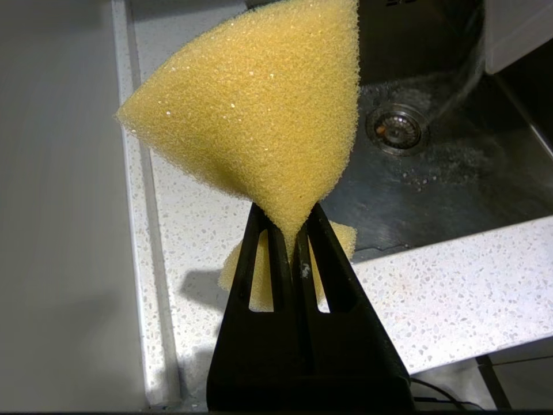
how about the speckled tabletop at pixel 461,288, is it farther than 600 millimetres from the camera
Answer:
no
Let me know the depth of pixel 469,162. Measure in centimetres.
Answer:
66.9
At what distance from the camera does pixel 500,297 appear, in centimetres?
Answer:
33.4
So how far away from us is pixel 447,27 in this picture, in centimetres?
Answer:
68.3
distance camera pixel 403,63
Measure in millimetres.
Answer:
730
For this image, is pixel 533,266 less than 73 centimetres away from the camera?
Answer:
yes
